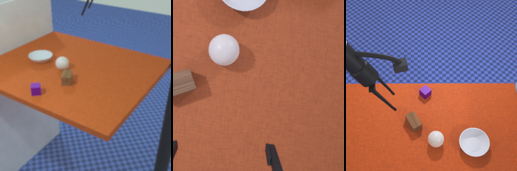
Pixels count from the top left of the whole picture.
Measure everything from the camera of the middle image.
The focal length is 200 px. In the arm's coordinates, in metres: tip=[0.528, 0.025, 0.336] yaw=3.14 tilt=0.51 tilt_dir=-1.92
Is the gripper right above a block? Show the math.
Block: pixel (174, 84)
Spot straight below the gripper: (205, 114)
Gap right in the image: about -0.066 m
Gap up in the image: about 0.063 m
Image right, in the arm's axes = (cos(yaw), sin(yaw)) = (cos(3.14), sin(3.14)) = (-1.000, 0.002)
Image up, in the arm's axes = (-sin(yaw), cos(yaw)) = (-0.002, -1.000)
Move = gap right * image right + gap up * image up = -0.066 * (-1.000, 0.002) + 0.063 * (-0.002, -1.000) = (0.066, -0.063) m
Goal = tip + move = (0.528, 0.025) + (0.066, -0.063) = (0.594, -0.038) m
Length of the move = sqrt(0.066^2 + (-0.063)^2) = 0.091 m
Lined up (within 0.02 m)? 0.091 >= 0.02, so no
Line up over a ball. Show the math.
Ball: pixel (224, 50)
Spot straight below the gripper: (205, 114)
Gap right in the image: about 0.030 m
Gap up in the image: about 0.134 m
Image right, in the arm's axes = (cos(yaw), sin(yaw)) = (cos(3.14), sin(3.14)) = (-1.000, 0.002)
Image up, in the arm's axes = (-sin(yaw), cos(yaw)) = (-0.002, -1.000)
Move = gap right * image right + gap up * image up = 0.030 * (-1.000, 0.002) + 0.134 * (-0.002, -1.000) = (-0.030, -0.134) m
Goal = tip + move = (0.528, 0.025) + (-0.030, -0.134) = (0.498, -0.109) m
Length of the move = sqrt((-0.030)^2 + (-0.134)^2) = 0.137 m
Lined up before moving (within 0.02 m)? 0.137 >= 0.02, so no
